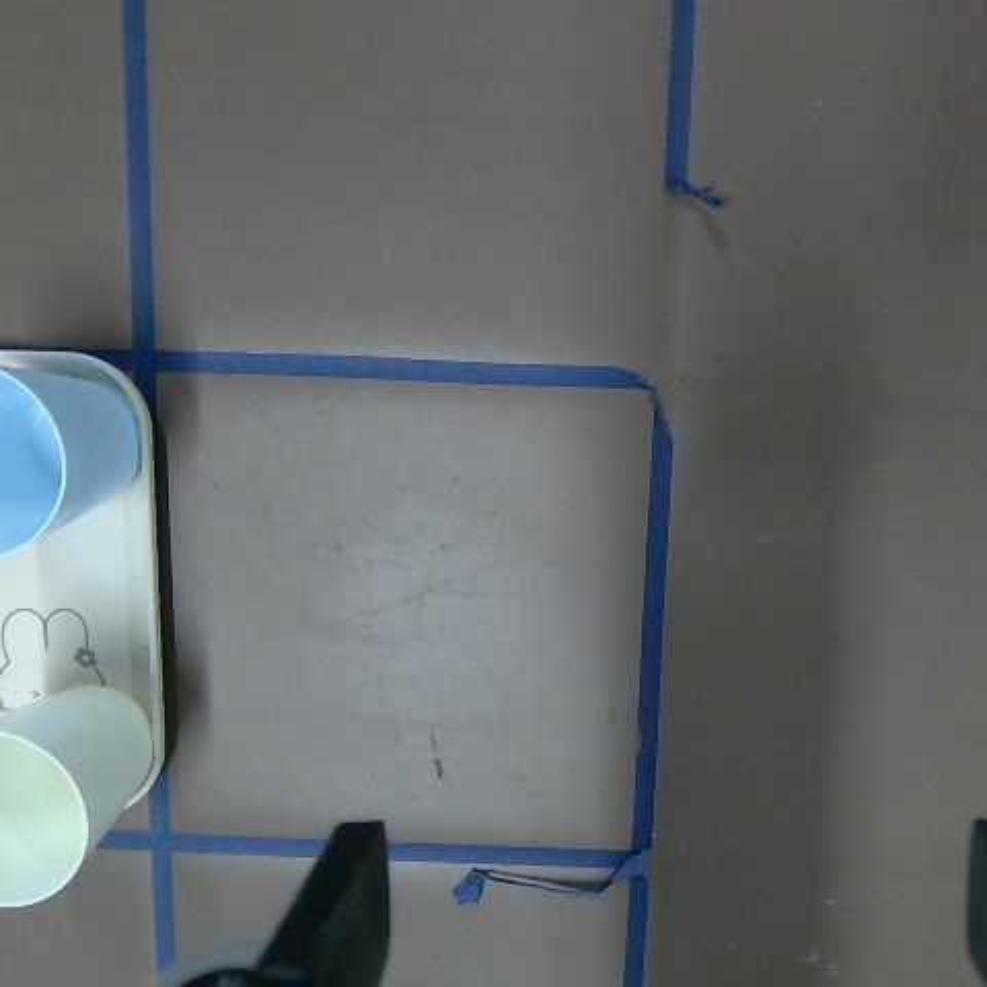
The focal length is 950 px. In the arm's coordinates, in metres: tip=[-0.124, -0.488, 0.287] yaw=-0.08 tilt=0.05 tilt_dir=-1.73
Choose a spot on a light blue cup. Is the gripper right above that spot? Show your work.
Light blue cup: at (7, 478)
Where the gripper would land: (642, 525)
Offset right in the image ≈ -0.294 m
Offset up in the image ≈ 0.028 m
Image right, in the arm's axes = (cos(yaw), sin(yaw)) = (cos(-0.08), sin(-0.08)) = (0.997, -0.080)
Image up, in the arm's axes = (-sin(yaw), cos(yaw)) = (0.080, 0.997)
Move = offset right * image right + offset up * image up = -0.294 * (0.997, -0.080) + 0.028 * (0.080, 0.997) = (-0.291, 0.051) m
New position = tip + move = (-0.124, -0.488) + (-0.291, 0.051) = (-0.415, -0.437) m
Length of the move = sqrt((-0.291)^2 + 0.051^2) = 0.295 m
Lined up (within 0.02 m)? 0.295 >= 0.02, so no
